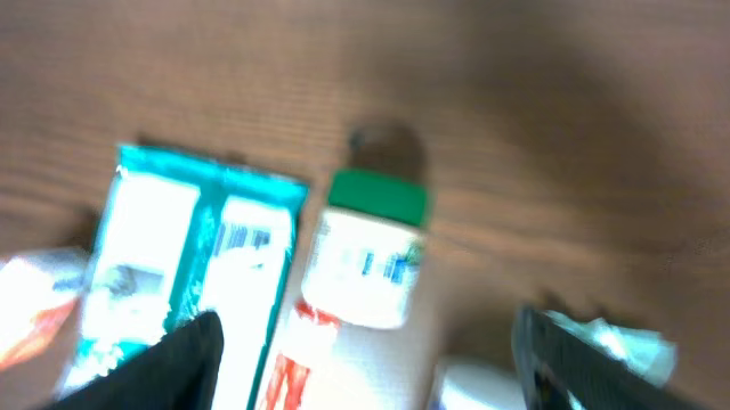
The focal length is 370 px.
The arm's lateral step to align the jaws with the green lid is 0.2 cm to the right.
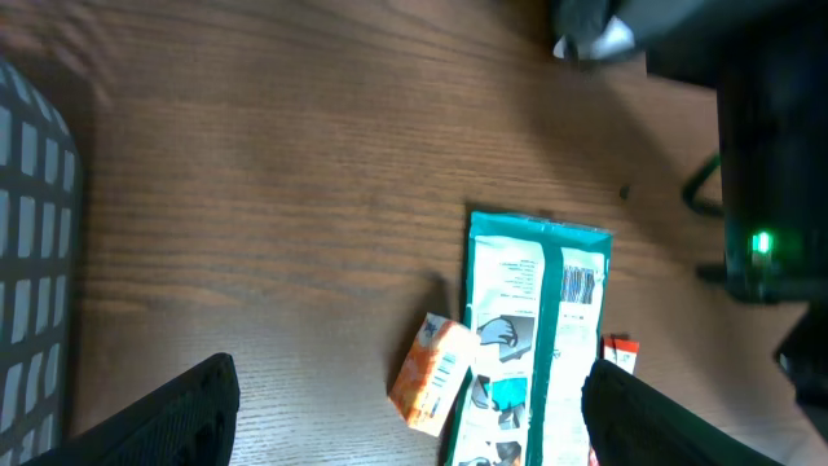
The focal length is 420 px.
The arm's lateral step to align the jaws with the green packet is 9.9 cm to the right.
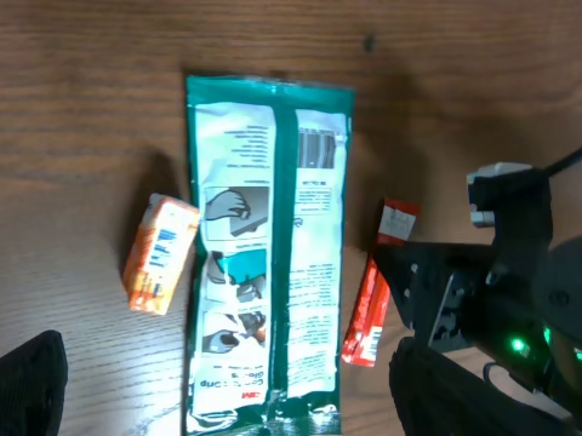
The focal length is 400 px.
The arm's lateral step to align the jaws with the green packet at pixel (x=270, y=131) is 2.7 cm to the right.
